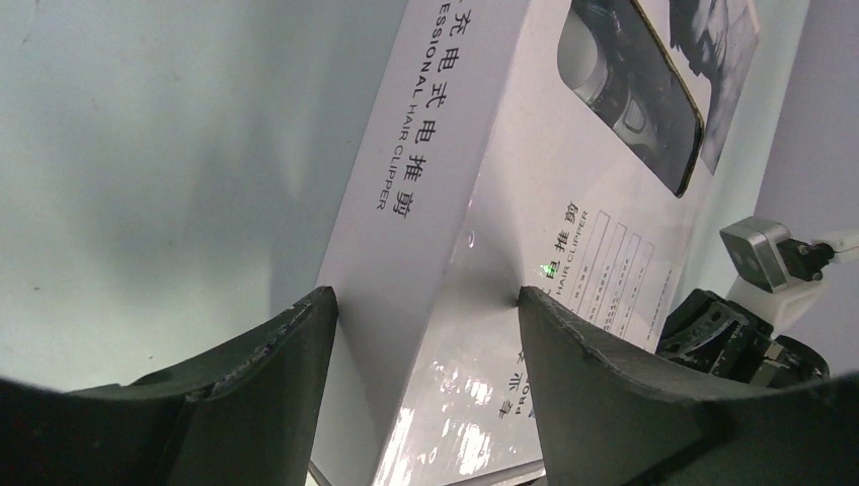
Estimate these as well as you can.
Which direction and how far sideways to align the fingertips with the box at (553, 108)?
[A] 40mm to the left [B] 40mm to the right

B

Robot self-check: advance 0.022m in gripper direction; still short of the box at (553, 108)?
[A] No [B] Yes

B

